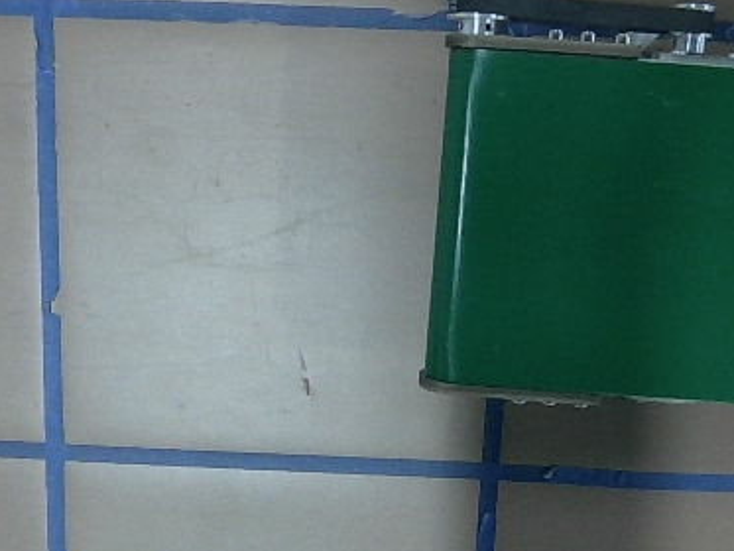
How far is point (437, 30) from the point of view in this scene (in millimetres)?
454

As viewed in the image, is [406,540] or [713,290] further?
[406,540]

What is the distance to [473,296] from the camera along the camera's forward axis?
40.7 centimetres

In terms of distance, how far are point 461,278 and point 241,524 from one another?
0.207 metres

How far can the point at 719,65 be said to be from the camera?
0.384 metres

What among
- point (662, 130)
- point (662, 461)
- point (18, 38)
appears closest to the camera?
point (662, 130)

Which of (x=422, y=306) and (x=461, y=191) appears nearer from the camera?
(x=461, y=191)

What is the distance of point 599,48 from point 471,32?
2.13 inches

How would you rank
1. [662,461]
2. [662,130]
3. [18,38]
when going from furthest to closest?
1. [662,461]
2. [18,38]
3. [662,130]

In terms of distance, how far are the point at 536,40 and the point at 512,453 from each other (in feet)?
0.747

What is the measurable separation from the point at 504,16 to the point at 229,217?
179 mm

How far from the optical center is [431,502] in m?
0.505

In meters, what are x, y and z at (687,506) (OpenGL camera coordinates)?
(0.176, -0.127, -0.501)

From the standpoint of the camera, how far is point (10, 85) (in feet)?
1.534

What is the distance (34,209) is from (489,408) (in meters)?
0.263

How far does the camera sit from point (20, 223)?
482 mm

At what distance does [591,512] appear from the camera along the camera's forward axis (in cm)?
50.3

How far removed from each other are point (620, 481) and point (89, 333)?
299 mm

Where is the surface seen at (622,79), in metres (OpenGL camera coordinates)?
(0.109, 0.083, -0.386)

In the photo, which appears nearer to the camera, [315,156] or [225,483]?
[315,156]

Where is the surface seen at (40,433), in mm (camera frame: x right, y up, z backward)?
(-180, -87, -505)

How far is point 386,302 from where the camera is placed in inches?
19.03

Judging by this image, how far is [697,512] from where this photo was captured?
1.644ft
